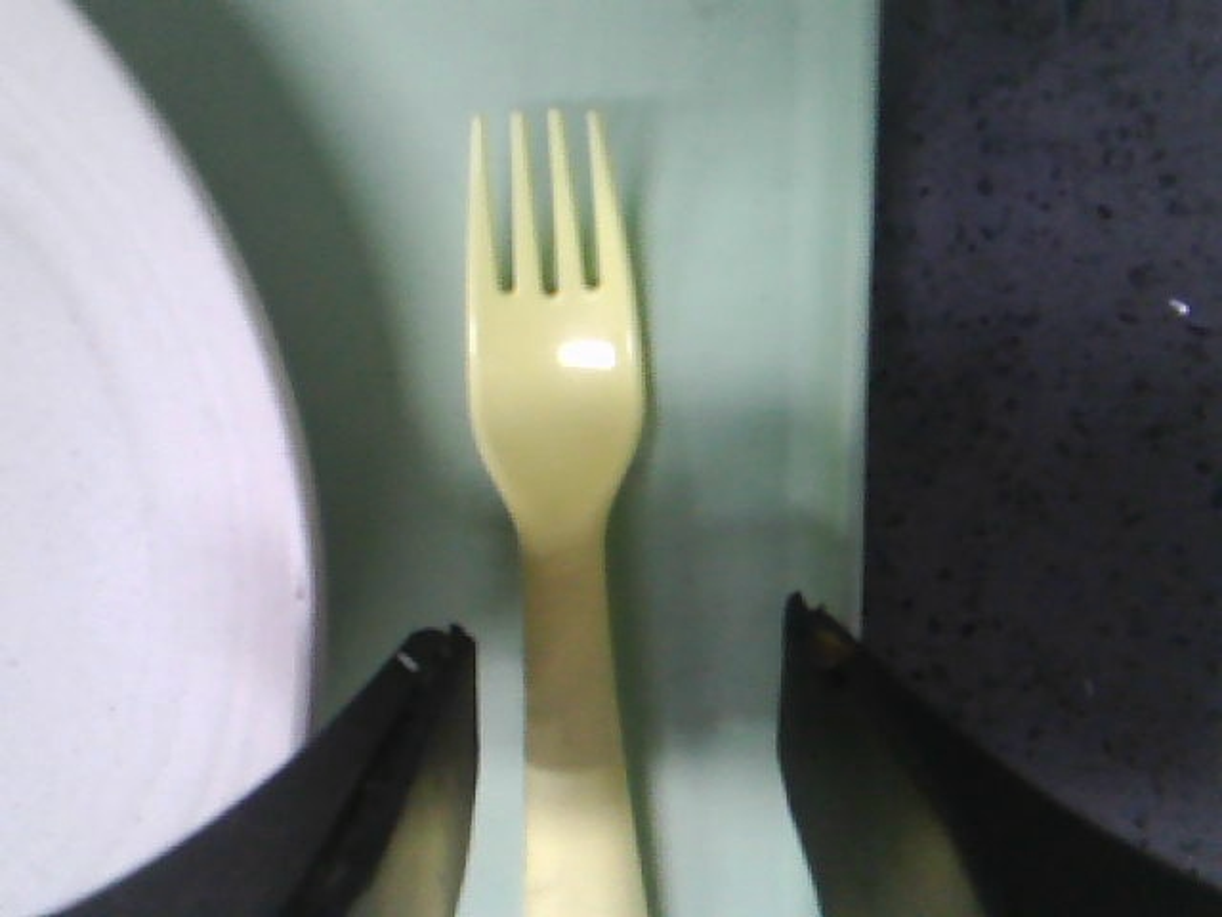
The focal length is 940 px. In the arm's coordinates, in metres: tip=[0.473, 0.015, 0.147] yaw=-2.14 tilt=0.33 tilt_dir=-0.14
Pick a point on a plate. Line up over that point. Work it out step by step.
Plate: at (159, 558)
Going straight down, the gripper lands at: (651, 634)
Gap right in the picture ≈ -0.075 m
Gap up in the picture ≈ 0.012 m
Picture right, in the arm's axes = (cos(yaw), sin(yaw)) = (cos(-2.14), sin(-2.14)) = (-0.539, -0.842)
Picture up, in the arm's axes = (-sin(yaw), cos(yaw)) = (0.842, -0.539)
Move = gap right · picture right + gap up · picture up = -0.075 · (-0.539, -0.842) + 0.012 · (0.842, -0.539) = (0.051, 0.057) m
Target = tip + move = (0.473, 0.015) + (0.051, 0.057) = (0.524, 0.072) m
Length of the move = √(0.051² + 0.057²) = 0.076 m
Lined up already (within 0.02 m)? 0.076 ≥ 0.02, so no
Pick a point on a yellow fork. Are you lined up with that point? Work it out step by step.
Yellow fork: at (554, 354)
Going straight down, the gripper lands at: (651, 634)
Gap right in the picture ≈ -0.012 m
Gap up in the picture ≈ 0.042 m
Picture right, in the arm's axes = (cos(yaw), sin(yaw)) = (cos(-2.14), sin(-2.14)) = (-0.539, -0.842)
Picture up, in the arm's axes = (-sin(yaw), cos(yaw)) = (0.842, -0.539)
Move = gap right · picture right + gap up · picture up = -0.012 · (-0.539, -0.842) + 0.042 · (0.842, -0.539) = (0.042, -0.013) m
Target = tip + move = (0.473, 0.015) + (0.042, -0.013) = (0.515, 0.002) m
Length of the move = √(0.042² + (-0.013)²) = 0.044 m
Lined up (within 0.02 m)? 0.044 ≥ 0.02, so no
